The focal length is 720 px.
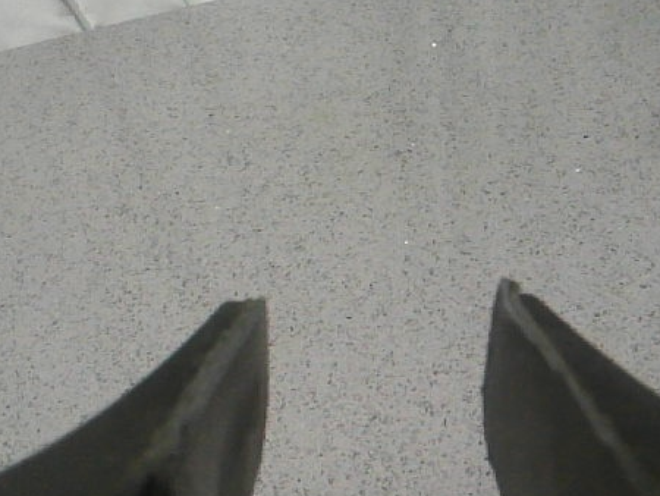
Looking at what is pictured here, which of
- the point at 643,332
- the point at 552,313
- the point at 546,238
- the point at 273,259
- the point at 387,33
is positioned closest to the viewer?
the point at 552,313

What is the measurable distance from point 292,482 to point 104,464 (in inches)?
12.24

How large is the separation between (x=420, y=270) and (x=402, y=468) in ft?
0.377

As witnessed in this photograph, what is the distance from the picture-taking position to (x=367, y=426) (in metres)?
0.379

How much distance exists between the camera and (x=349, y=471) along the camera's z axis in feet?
1.207

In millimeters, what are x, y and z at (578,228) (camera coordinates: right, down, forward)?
(148, -12, 422)

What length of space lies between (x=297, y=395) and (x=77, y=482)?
1.087 ft

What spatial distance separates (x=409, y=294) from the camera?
41.9cm

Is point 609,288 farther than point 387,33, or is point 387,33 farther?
point 387,33

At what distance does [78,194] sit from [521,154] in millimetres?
312

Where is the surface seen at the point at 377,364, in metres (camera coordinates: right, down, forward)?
(0.026, 0.063, 0.398)

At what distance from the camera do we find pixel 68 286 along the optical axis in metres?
0.476

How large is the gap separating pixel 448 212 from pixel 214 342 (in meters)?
0.359

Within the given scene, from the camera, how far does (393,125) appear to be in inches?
19.89

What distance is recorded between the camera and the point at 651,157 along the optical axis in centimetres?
44.0

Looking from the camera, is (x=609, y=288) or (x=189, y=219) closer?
(x=609, y=288)

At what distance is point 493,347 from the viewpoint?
11.6cm

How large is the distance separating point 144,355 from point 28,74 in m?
0.328

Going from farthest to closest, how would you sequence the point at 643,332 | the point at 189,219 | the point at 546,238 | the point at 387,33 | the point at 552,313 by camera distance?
the point at 387,33 > the point at 189,219 > the point at 546,238 > the point at 643,332 > the point at 552,313

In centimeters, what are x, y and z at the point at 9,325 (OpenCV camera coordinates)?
(-19.8, 4.6, 46.8)

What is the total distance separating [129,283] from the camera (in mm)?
468

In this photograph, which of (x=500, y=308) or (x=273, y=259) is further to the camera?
(x=273, y=259)

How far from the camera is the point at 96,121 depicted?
57.3cm
